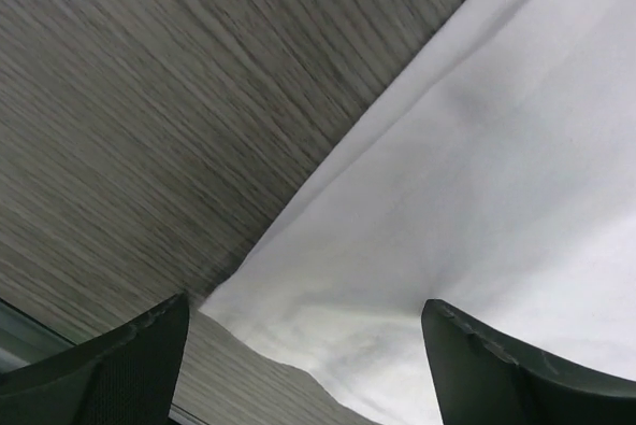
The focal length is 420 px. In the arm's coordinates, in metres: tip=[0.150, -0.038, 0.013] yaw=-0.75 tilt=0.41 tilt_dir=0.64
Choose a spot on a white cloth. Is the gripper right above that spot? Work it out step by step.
White cloth: at (494, 186)
Going straight down, the gripper lands at: (307, 300)
Error right in the image: about 0.062 m
Error up in the image: about 0.042 m
Image right, in the arm's axes = (cos(yaw), sin(yaw)) = (cos(-0.75), sin(-0.75)) = (0.732, -0.682)
Image up, in the arm's axes = (-sin(yaw), cos(yaw)) = (0.682, 0.732)
Move = error right * image right + error up * image up = 0.062 * (0.732, -0.682) + 0.042 * (0.682, 0.732) = (0.074, -0.012) m
Goal = tip + move = (0.150, -0.038) + (0.074, -0.012) = (0.224, -0.050) m
Length of the move = sqrt(0.074^2 + (-0.012)^2) = 0.075 m
Lined up (within 0.02 m)? 0.075 >= 0.02, so no
